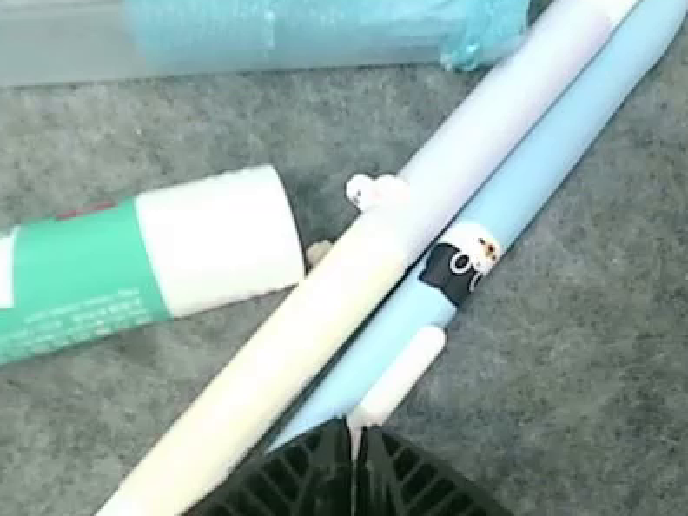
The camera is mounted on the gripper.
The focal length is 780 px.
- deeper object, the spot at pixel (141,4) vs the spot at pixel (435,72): the spot at pixel (435,72)
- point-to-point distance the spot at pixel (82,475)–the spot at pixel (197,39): 0.073 metres
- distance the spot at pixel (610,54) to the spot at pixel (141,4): 0.081 metres
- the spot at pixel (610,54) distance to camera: 0.144 metres
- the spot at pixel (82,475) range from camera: 0.131 metres
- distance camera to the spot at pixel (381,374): 0.131 metres
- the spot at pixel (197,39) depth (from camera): 0.127 metres
